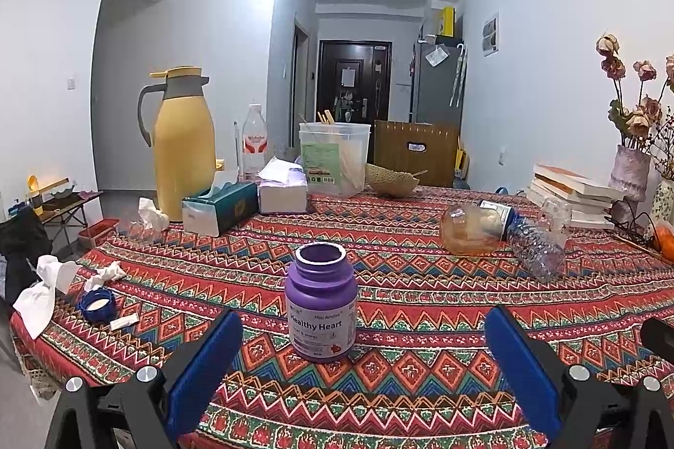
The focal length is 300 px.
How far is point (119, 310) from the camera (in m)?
0.267
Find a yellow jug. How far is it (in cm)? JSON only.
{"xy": [183, 126], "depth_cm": 47.4}
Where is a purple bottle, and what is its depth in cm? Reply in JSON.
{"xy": [319, 284], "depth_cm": 22.7}
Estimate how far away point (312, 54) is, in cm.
411.8
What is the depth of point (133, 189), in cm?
296.5
